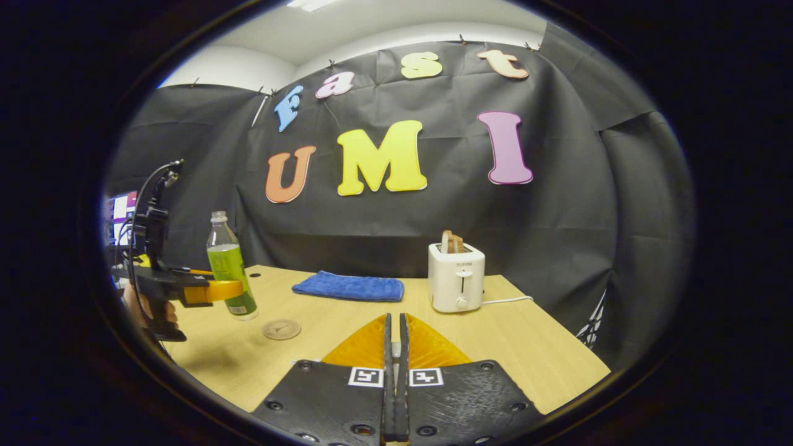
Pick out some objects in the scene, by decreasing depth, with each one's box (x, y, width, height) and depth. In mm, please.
- blue letter: [274, 85, 29, 47], 812 mm
- orange letter: [265, 146, 50, 57], 797 mm
- yellow letter: [337, 120, 90, 76], 650 mm
- blue towel: [292, 271, 112, 31], 588 mm
- purple letter: [478, 112, 55, 72], 520 mm
- white toaster: [428, 243, 57, 70], 415 mm

